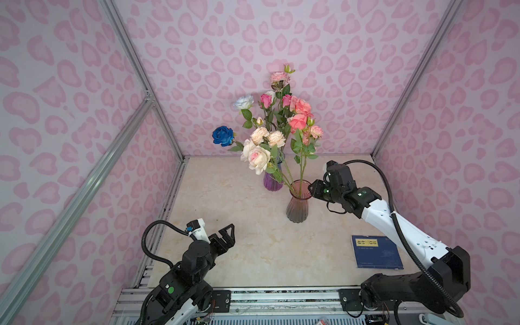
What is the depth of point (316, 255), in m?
0.859
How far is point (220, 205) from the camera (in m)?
1.022
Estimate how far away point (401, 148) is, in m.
1.032
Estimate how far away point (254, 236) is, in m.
0.914
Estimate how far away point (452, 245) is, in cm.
76.0
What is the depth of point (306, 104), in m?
0.749
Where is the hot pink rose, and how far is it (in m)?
(286, 99), 0.828 m
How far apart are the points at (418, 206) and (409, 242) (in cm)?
60.5
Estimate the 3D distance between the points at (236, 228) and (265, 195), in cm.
22.4
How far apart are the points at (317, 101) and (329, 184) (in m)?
0.493
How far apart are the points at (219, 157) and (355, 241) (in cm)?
86.2
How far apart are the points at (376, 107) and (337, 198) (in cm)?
65.9
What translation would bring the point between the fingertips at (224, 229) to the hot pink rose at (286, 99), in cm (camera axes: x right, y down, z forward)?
23.7, -51.1, 7.1
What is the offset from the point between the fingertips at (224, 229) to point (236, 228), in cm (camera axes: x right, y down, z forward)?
1.8, 4.6, 19.1
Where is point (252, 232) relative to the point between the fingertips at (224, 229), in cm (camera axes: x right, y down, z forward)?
9.4, 6.0, 17.3
